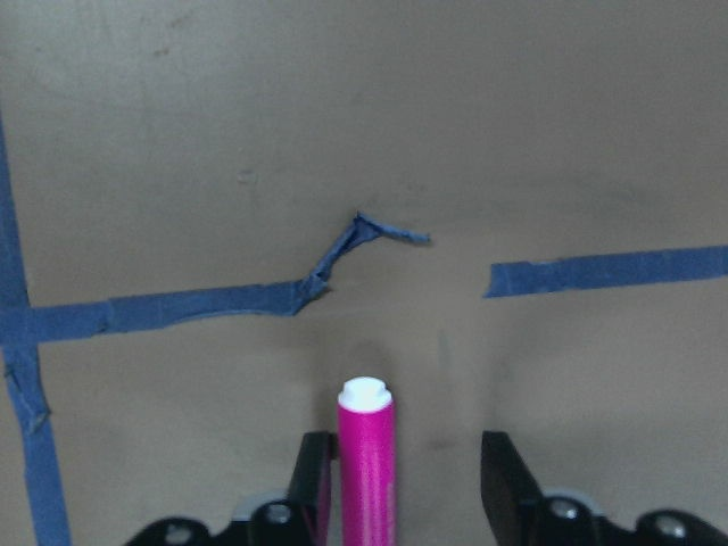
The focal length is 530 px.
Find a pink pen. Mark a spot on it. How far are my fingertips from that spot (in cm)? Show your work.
Where the fingertips would meet: at (406, 467), depth ≈ 16.0 cm
Pink pen: at (365, 398), depth ≈ 14.7 cm
Forward = object depth - fingertip depth = 14.7 - 16.0 = -1.3 cm
Right of the fingertips ≈ -1.2 cm
Down from the fingertips ≈ -2.4 cm
Distance = sqrt(forward^2 + right^2 + down^2) = sqrt((-1.3)^2 + (-1.2)^2 + (-2.4)^2) = 3.0 cm
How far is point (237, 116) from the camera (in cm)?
14.5
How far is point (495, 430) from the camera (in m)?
0.162
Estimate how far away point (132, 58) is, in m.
0.141
